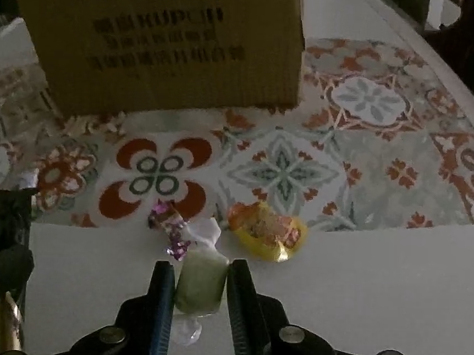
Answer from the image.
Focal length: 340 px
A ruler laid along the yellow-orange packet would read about 45 mm.
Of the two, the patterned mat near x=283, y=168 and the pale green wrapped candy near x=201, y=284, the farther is the patterned mat.
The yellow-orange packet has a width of 28 mm.
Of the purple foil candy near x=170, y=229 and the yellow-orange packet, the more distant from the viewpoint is the purple foil candy.
